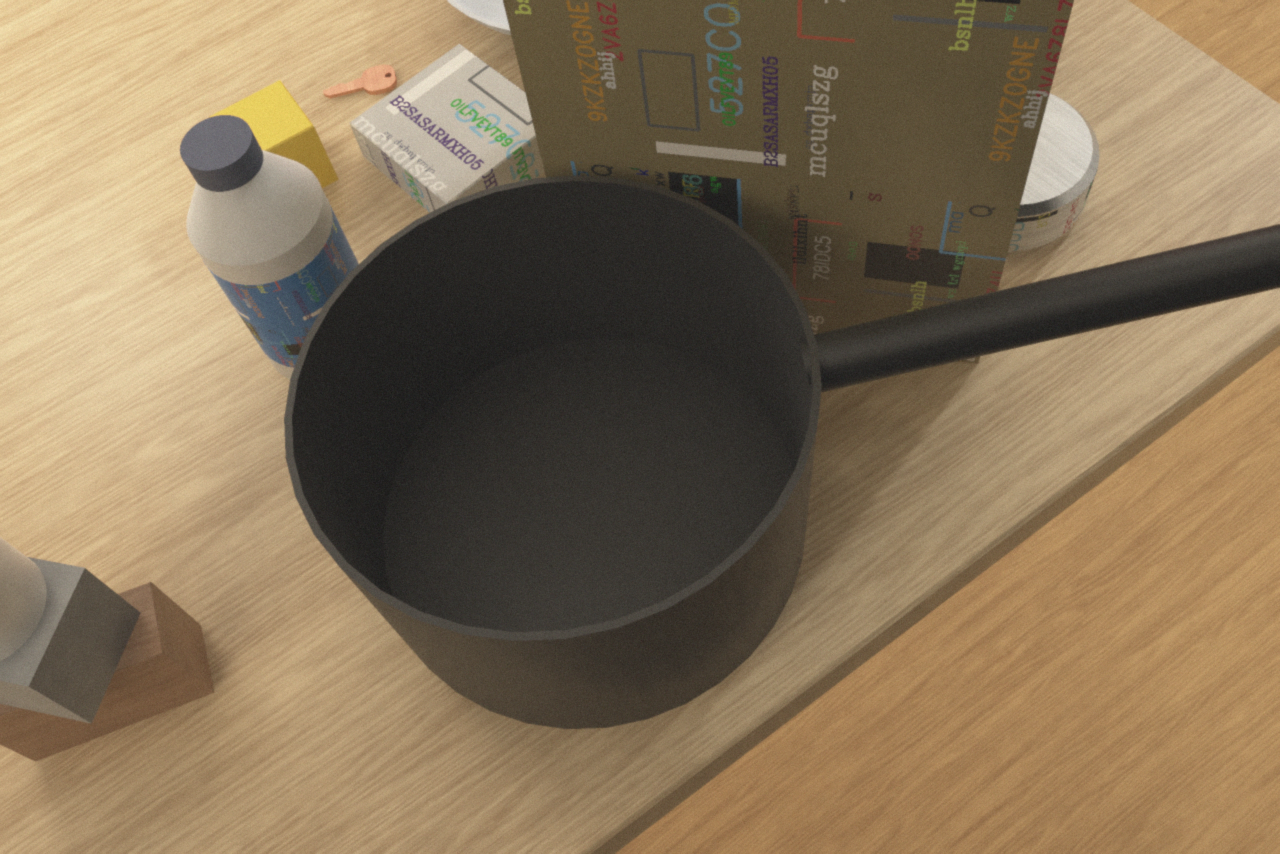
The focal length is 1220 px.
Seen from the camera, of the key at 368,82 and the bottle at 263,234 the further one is the key.
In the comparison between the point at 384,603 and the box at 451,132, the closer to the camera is the point at 384,603.
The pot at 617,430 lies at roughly 56.8 cm from the camera.
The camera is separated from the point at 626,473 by 55.6 cm.
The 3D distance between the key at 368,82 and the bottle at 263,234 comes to 21.8 cm.
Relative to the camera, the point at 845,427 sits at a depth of 56.1 cm.
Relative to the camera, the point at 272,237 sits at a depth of 51.5 cm.
